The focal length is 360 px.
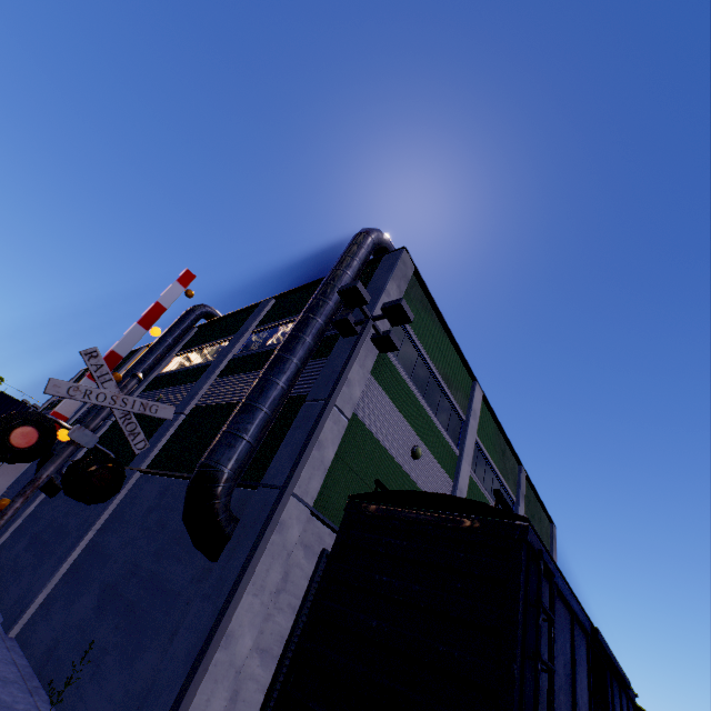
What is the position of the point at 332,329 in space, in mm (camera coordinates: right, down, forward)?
(-809, -927, 12625)

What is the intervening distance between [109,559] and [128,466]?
180 inches

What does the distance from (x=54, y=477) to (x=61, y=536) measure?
4.47 meters

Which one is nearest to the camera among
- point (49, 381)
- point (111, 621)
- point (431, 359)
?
point (49, 381)

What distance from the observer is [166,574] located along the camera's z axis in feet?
27.0

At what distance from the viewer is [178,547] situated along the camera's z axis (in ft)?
28.6

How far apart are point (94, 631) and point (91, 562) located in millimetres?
2760

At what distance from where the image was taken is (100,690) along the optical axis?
22.6 ft

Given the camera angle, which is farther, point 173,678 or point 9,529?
point 9,529

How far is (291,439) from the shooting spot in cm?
895

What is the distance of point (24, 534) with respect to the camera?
1457cm

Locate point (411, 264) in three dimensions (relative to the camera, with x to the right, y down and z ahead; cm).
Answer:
(223, -359, 1410)

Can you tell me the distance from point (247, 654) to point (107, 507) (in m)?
8.22

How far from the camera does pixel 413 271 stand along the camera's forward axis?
47.5ft

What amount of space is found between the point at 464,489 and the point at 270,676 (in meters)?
10.1

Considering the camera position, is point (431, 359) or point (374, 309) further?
point (431, 359)

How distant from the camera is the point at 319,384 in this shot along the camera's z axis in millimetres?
10070

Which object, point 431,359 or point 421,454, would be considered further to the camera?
point 431,359

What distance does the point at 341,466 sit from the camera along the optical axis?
31.5ft

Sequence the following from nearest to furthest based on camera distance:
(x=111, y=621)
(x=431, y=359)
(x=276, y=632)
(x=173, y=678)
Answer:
1. (x=173, y=678)
2. (x=276, y=632)
3. (x=111, y=621)
4. (x=431, y=359)

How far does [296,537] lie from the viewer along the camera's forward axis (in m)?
7.82

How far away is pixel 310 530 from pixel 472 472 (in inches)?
407

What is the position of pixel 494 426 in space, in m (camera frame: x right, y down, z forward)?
(7.74, 3.92, 19.73)
